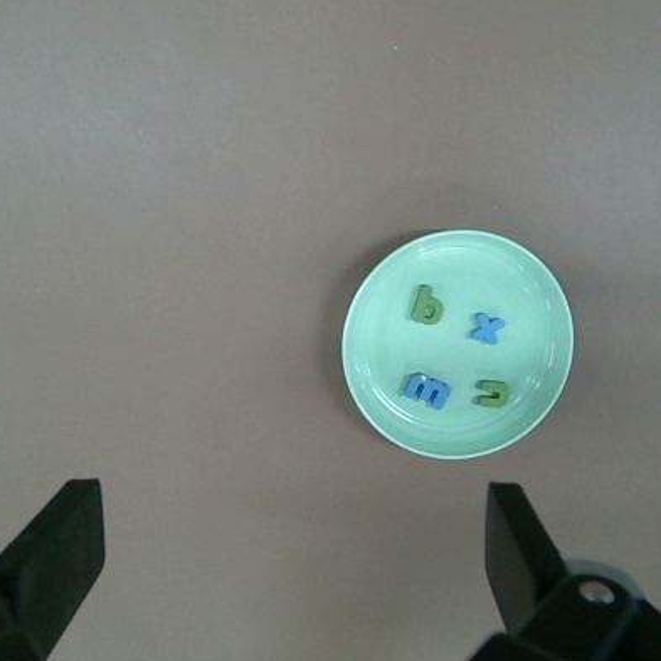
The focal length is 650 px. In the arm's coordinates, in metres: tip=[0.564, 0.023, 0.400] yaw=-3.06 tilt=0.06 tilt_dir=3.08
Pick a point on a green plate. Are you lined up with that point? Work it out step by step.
Green plate: pixel (451, 387)
Spot straight below the gripper: (297, 300)
Error right in the image: about 0.136 m
Error up in the image: about -0.082 m
Image right, in the arm's axes = (cos(yaw), sin(yaw)) = (cos(-3.06), sin(-3.06)) = (-0.997, -0.082)
Image up, in the arm's axes = (-sin(yaw), cos(yaw)) = (0.082, -0.997)
Move = error right * image right + error up * image up = 0.136 * (-0.997, -0.082) + (-0.082) * (0.082, -0.997) = (-0.142, 0.071) m
Goal = tip + move = (0.564, 0.023) + (-0.142, 0.071) = (0.422, 0.094) m
Length of the move = sqrt((-0.142)^2 + 0.071^2) = 0.159 m
Lined up (within 0.02 m)? 0.159 >= 0.02, so no
